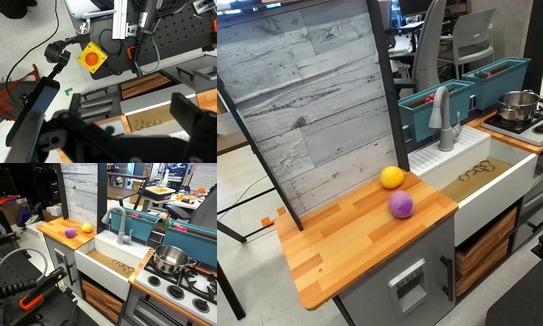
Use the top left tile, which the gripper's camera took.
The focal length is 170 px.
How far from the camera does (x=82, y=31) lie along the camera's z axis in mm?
568

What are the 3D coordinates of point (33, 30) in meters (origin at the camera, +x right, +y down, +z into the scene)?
(-0.601, -0.407, 1.291)

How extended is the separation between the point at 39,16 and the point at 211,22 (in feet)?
3.807

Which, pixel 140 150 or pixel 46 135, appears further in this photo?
pixel 46 135

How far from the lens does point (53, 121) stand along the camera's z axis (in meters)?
0.114

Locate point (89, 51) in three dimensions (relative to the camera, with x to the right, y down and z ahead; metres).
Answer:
(-0.061, -0.096, 0.538)

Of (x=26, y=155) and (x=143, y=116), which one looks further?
(x=143, y=116)

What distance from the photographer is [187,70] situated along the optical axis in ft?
3.732

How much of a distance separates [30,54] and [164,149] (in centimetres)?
141.6

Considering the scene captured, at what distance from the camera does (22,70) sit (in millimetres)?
1348

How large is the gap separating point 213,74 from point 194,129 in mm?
953

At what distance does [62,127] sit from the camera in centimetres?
10.8

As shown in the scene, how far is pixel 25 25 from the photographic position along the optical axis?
1280 mm

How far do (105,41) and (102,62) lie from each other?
0.090 meters

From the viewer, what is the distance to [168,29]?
23.06 inches

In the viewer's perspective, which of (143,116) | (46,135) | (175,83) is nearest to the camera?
(46,135)

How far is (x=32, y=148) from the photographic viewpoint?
8.3cm

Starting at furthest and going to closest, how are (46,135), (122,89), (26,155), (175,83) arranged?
1. (122,89)
2. (175,83)
3. (46,135)
4. (26,155)

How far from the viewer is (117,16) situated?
52.9 cm

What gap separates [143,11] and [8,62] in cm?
128.9

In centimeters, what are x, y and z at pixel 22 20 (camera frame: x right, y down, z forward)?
(-67.7, -48.3, 126.8)

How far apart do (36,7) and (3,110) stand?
88.0 cm

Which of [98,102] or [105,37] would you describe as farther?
[98,102]
